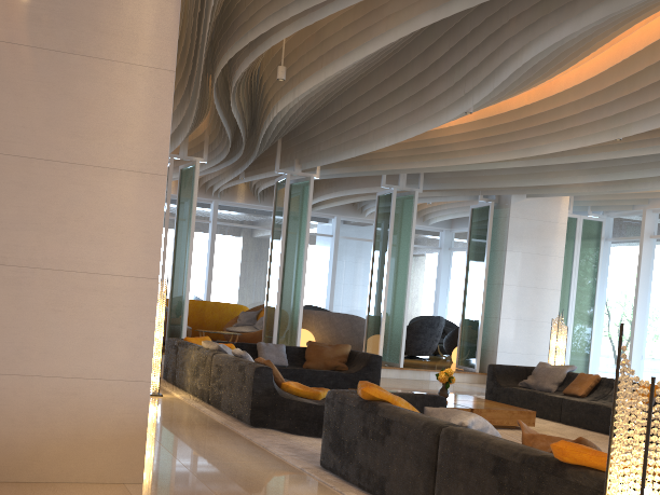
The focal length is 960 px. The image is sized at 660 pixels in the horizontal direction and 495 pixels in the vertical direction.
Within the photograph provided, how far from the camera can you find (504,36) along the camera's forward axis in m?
8.73

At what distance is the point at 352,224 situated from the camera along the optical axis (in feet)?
81.5

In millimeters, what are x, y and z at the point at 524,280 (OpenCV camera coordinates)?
(3620, 621, 17717)

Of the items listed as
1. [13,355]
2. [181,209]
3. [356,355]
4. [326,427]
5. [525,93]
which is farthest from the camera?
[181,209]

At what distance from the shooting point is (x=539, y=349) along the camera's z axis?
58.4ft

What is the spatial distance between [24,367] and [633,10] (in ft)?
17.2

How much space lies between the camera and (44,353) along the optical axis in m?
5.59

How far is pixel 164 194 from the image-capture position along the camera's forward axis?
5.86 m

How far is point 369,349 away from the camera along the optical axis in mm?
17649

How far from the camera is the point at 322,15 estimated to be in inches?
315

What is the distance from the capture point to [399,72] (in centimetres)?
1153

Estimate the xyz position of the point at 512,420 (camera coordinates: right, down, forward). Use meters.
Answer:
(1.99, 1.87, 10.21)

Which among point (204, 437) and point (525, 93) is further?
point (525, 93)

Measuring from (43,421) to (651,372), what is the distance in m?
14.1

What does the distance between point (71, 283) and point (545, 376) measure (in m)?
8.34

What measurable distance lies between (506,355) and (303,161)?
5.16 meters

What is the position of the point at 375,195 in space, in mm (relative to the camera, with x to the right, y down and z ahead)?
(958, -1064, 20105)

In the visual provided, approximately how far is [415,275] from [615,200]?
7990mm

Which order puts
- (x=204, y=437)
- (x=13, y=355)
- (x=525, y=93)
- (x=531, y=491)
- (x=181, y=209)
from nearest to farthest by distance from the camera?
(x=531, y=491) < (x=13, y=355) < (x=204, y=437) < (x=525, y=93) < (x=181, y=209)

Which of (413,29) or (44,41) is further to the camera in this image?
(413,29)

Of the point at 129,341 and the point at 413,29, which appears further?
the point at 413,29

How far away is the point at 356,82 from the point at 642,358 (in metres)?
8.47

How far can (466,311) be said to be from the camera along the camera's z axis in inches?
727
